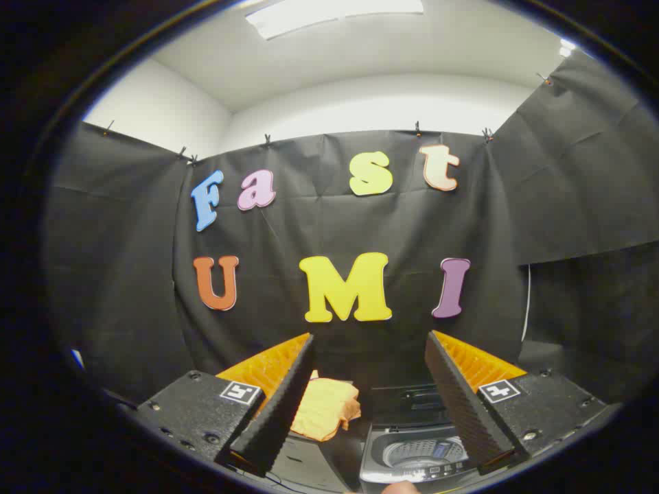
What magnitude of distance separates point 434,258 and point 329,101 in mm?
1508

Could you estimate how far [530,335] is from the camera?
57.8 centimetres

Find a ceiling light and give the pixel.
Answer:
[333, 14]

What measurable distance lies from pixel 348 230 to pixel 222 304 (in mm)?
775

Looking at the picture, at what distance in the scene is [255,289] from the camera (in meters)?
0.975

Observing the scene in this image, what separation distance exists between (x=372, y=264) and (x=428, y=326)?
1.275 ft

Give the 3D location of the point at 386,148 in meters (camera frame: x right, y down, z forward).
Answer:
(0.250, -0.549, 0.943)

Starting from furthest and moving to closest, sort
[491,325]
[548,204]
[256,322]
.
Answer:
[256,322] > [491,325] > [548,204]

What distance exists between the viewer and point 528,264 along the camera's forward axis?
2.036 feet

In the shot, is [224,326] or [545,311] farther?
[224,326]

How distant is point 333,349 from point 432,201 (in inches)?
33.04

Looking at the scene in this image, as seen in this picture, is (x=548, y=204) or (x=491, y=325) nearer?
(x=548, y=204)

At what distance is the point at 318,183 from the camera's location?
98.6 cm

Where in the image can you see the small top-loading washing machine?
(408,456)

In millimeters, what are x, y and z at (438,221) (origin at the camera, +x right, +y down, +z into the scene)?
(446, -123, 835)

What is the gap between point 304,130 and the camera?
133.4 cm

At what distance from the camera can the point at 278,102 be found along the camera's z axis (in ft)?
4.920

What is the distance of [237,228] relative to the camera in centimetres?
104.6

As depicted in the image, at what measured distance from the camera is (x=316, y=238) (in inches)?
36.85
